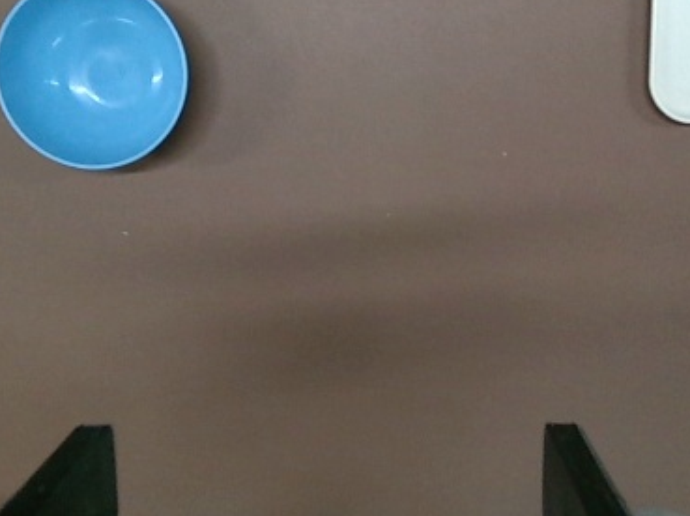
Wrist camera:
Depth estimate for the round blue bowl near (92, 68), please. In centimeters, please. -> The round blue bowl near (92, 68) sits about 53.5 centimeters away.
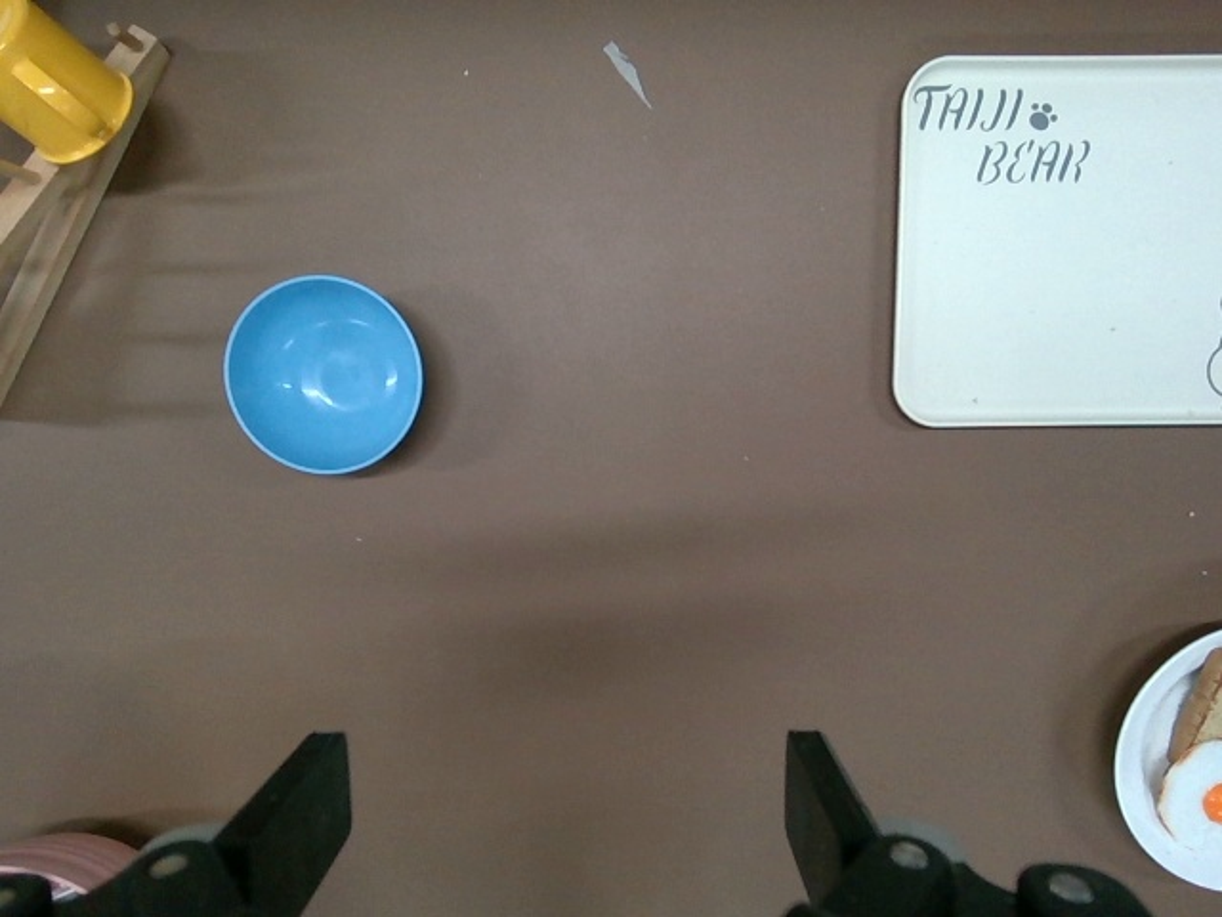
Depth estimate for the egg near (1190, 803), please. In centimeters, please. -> The egg near (1190, 803) sits about 57.2 centimeters away.
